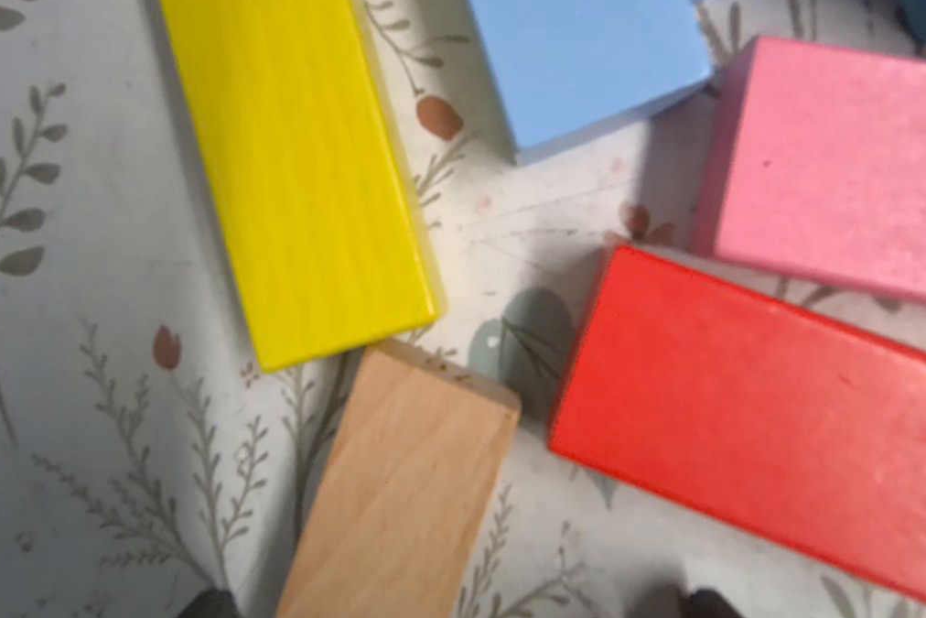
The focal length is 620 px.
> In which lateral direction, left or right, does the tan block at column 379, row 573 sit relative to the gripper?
That's left.
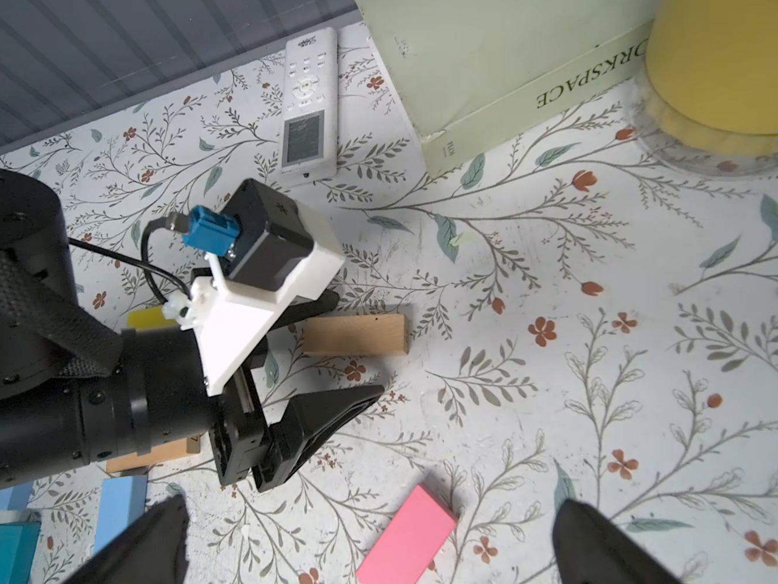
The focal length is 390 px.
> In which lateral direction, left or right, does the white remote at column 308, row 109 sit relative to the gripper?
That's left.
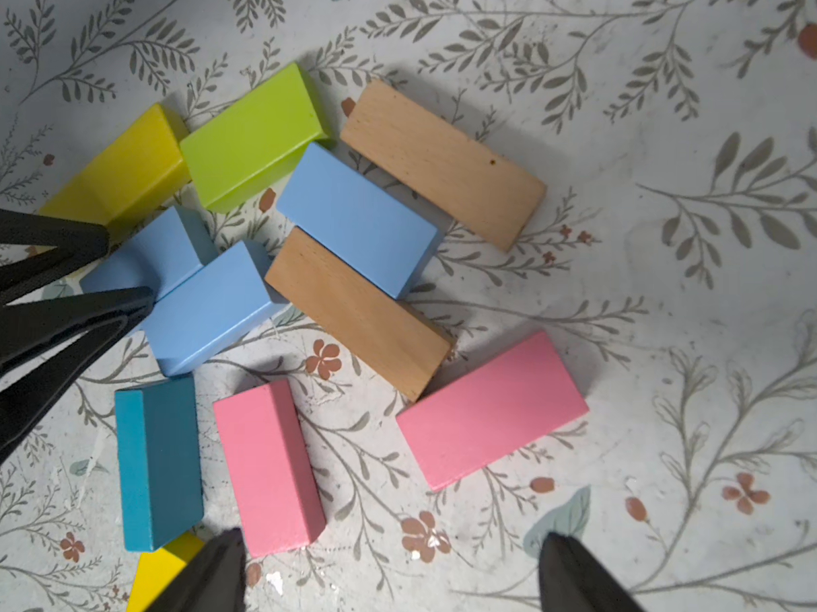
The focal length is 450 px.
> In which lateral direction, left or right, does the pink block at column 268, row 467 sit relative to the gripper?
That's left.
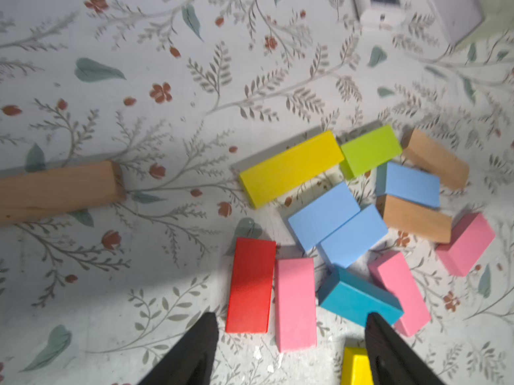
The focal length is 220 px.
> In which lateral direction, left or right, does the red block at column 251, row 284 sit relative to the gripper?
That's left.
